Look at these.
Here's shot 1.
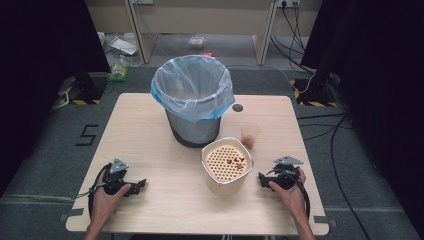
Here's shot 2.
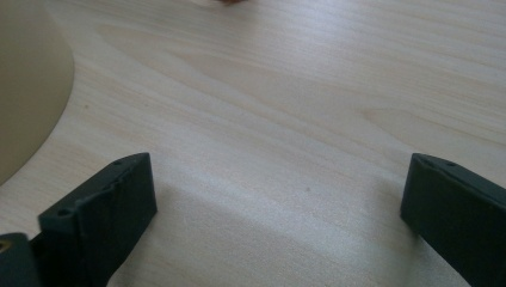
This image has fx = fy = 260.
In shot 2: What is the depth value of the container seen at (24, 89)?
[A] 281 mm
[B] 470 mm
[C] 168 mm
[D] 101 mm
D
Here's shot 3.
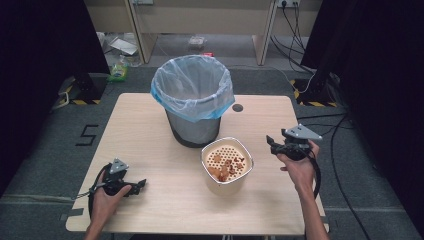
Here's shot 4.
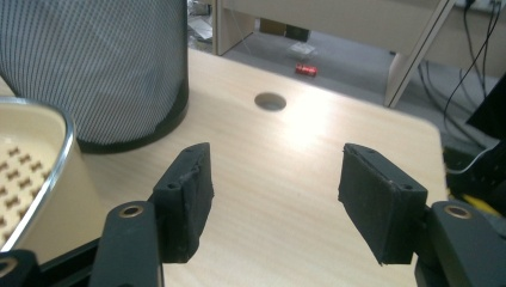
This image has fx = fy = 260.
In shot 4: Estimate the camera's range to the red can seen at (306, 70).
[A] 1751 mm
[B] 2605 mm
A
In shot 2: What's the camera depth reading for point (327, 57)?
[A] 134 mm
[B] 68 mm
A
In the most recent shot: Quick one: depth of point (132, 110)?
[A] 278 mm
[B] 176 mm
A
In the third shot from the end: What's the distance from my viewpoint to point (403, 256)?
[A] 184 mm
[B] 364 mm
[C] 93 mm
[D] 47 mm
C
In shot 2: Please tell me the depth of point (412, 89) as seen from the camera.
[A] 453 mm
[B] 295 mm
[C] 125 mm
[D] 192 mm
C
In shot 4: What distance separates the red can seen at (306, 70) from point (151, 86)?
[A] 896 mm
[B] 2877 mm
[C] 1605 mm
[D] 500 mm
C
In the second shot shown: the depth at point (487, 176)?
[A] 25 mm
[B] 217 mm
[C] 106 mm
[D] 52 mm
C
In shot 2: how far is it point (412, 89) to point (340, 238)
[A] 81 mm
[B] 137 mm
A
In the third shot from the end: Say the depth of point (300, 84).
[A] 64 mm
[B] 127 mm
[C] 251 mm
B
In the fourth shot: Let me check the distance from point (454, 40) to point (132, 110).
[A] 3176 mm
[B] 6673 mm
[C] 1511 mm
C
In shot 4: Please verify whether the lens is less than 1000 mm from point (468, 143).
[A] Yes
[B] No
B
